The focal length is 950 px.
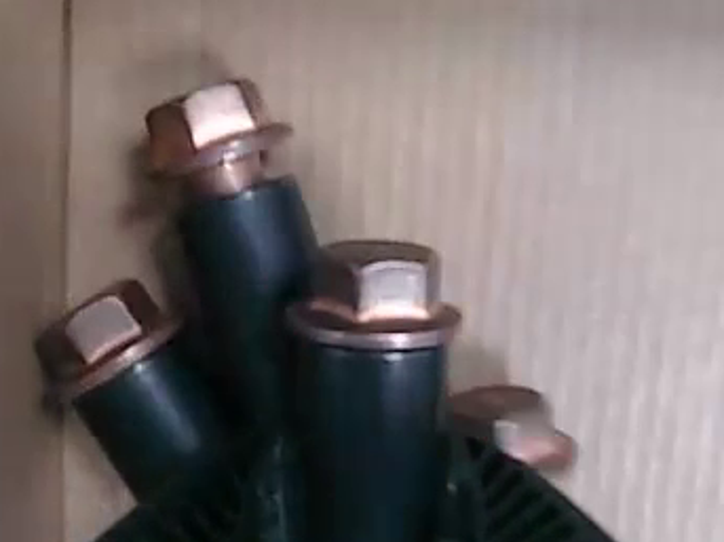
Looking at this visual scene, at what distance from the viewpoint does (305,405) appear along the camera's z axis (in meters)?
0.120

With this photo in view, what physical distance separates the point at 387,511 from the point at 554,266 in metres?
0.046

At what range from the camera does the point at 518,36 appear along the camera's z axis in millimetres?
140

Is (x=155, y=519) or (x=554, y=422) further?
(x=554, y=422)

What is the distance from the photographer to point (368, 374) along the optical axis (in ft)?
0.379

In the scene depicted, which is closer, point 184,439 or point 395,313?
point 395,313

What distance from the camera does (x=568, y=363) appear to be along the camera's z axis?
0.471 ft

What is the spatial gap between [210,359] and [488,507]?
5.2cm

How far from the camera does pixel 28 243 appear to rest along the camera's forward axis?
0.141m

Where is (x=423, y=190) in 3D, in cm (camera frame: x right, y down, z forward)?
(0.9, -1.2, 14.3)

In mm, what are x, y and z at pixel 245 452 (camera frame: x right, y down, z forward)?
(-15, 24, 123)

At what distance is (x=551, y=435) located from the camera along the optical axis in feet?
0.457

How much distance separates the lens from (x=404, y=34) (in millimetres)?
141

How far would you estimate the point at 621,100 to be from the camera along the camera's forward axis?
0.140 m

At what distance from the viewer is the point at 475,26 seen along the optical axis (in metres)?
0.140

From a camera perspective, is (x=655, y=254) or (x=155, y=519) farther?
(x=655, y=254)

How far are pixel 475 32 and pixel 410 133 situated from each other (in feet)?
0.057

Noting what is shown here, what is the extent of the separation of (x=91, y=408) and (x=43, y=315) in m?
0.018

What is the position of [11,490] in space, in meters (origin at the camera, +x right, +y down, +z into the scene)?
(-0.053, 0.033, 0.145)

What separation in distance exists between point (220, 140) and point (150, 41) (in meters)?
0.024

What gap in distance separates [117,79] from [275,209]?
3.2 cm
